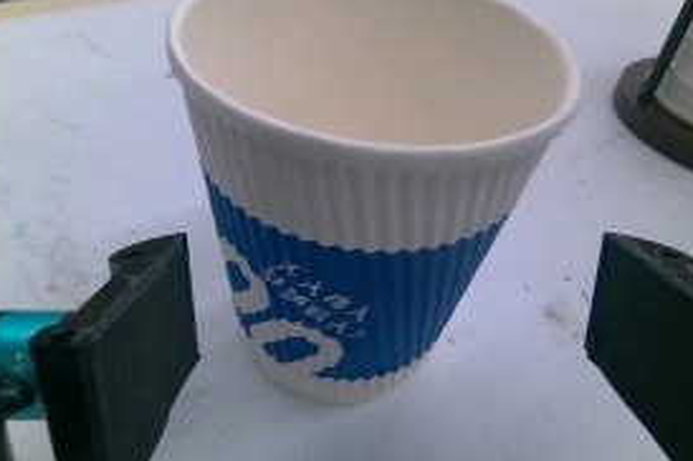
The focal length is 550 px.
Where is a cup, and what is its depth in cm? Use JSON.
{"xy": [378, 87], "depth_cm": 14.5}
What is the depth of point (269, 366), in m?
0.148
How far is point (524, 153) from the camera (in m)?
0.090
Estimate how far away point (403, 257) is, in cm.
10.2
